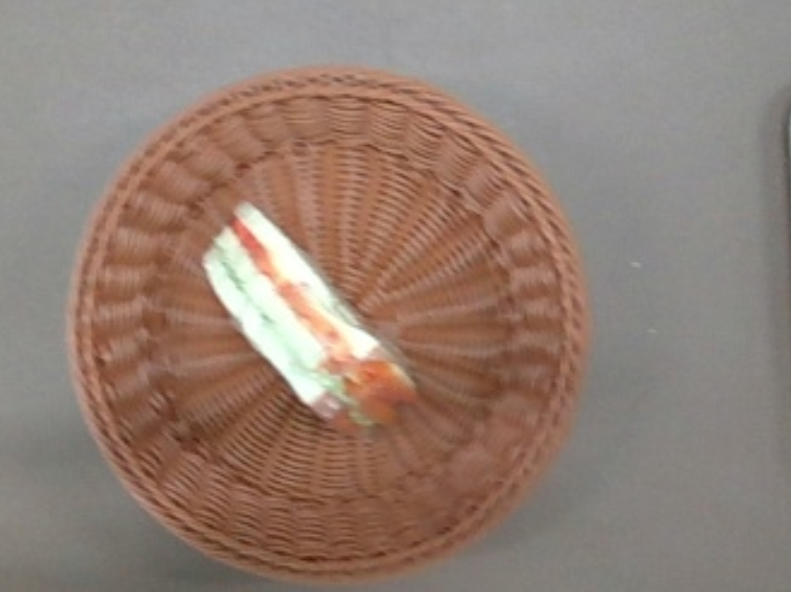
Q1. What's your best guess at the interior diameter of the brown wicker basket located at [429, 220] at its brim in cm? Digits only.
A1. 27

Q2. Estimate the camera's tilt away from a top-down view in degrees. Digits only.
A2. 6

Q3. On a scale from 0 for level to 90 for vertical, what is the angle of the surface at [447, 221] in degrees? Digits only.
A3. 2

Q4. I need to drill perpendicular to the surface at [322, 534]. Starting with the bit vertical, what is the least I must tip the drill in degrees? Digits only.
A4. 58

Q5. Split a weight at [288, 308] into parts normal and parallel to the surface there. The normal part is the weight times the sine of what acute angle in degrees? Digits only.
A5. 41

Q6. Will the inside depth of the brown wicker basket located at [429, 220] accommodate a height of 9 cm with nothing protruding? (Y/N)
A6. N

